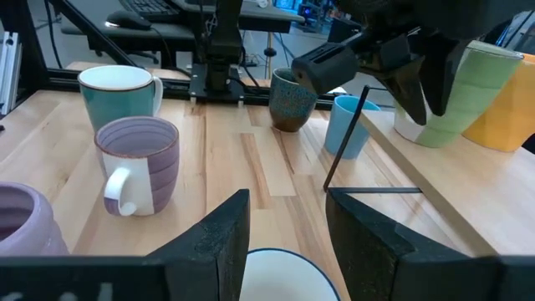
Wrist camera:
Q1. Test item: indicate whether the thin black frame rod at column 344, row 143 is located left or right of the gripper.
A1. The answer is right.

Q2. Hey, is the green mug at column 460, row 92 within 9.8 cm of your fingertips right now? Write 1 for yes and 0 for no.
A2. 0

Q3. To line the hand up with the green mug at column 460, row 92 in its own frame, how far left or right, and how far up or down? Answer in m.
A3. The alignment correction needed for the green mug at column 460, row 92 in the gripper's own frame is 0.17 m right and 0.02 m up.

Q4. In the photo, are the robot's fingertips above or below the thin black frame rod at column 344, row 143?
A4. The robot's fingertips appear below the thin black frame rod at column 344, row 143 in the photo.

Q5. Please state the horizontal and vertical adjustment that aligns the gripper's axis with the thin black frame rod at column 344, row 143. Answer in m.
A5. You'd move 0.10 m right and 0.07 m down.

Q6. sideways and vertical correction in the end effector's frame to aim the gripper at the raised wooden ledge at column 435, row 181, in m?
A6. The gripper should go 0.15 m right and 0.06 m down.

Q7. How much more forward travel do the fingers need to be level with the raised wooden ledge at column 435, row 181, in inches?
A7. The raised wooden ledge at column 435, row 181 is 5 in ahead.

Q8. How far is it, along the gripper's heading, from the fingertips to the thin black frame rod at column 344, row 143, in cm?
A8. That'd be 27 cm.

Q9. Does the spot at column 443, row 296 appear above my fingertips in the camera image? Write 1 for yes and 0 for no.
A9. 0.

